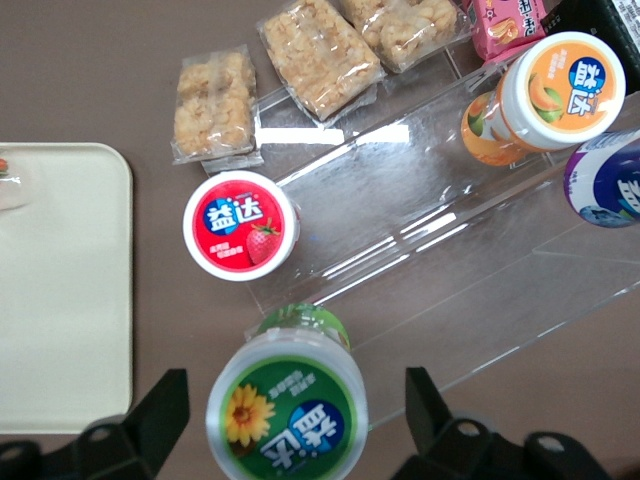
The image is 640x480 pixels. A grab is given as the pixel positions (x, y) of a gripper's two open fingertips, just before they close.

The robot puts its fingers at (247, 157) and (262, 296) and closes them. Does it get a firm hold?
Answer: Yes

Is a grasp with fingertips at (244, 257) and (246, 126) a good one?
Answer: No

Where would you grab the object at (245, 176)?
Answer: [[239, 294], [262, 161]]

